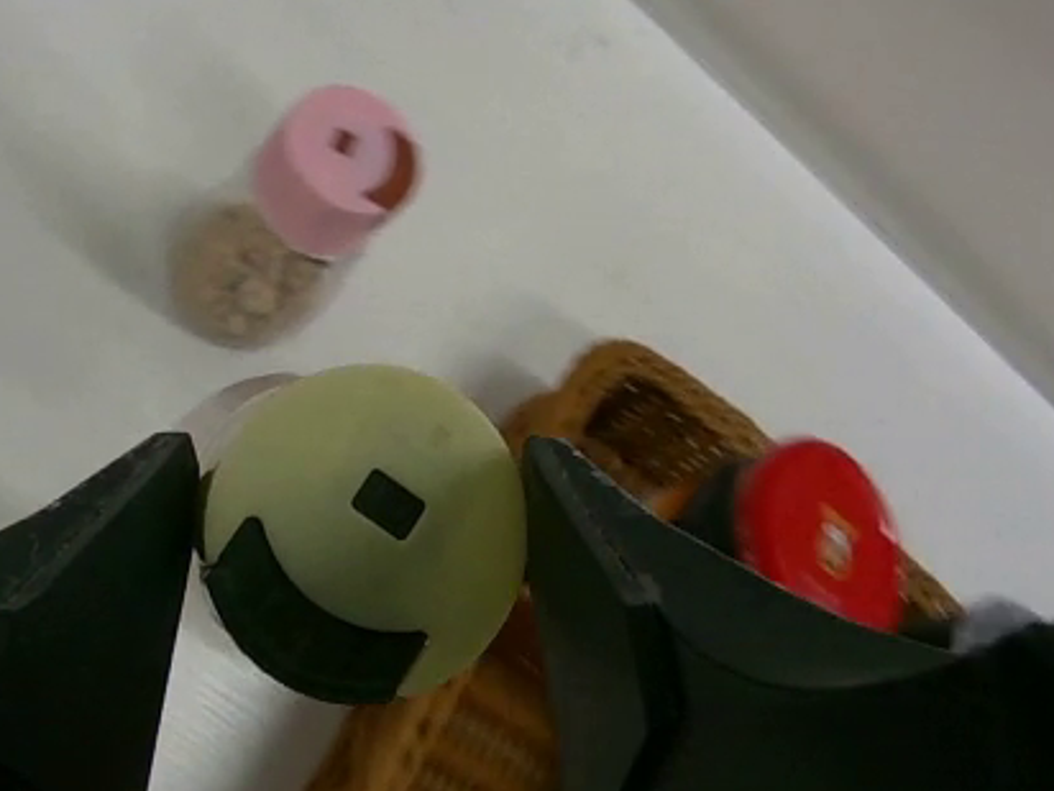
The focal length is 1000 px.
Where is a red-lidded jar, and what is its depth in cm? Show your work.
Location: (796, 513)
Edges: (723, 466), (900, 569)
Apparent size = √((900 − 723)² + (569 − 466)²) = 205 px
Real size ≈ 6.5 cm
Depth = focal length × real size ÷ apparent size = 1000 × 6.5 ÷ 205 = 31.7 cm
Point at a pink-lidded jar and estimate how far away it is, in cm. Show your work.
Location: (267, 247)
Edges: (247, 176), (345, 270)
Apparent size = √((345 − 247)² + (270 − 176)²) = 136 px
Real size ≈ 4.7 cm
Depth = focal length × real size ÷ apparent size = 1000 × 4.7 ÷ 136 = 34.6 cm
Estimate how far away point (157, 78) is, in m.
0.41
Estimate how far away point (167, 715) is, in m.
0.34
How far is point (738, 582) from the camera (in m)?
0.09
